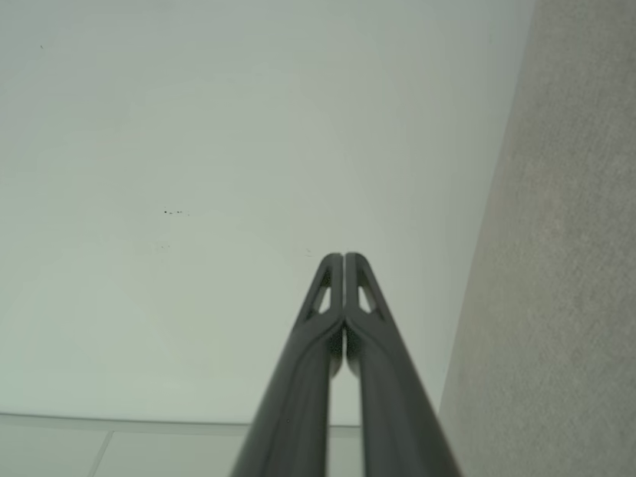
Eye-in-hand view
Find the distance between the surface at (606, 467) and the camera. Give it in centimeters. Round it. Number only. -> 18
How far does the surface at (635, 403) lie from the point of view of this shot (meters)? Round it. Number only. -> 0.16
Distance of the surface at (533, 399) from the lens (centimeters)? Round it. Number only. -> 25
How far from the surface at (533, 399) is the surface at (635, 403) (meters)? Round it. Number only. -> 0.10
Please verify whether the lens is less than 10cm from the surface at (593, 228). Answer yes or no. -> no
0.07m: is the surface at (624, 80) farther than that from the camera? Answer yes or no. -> yes
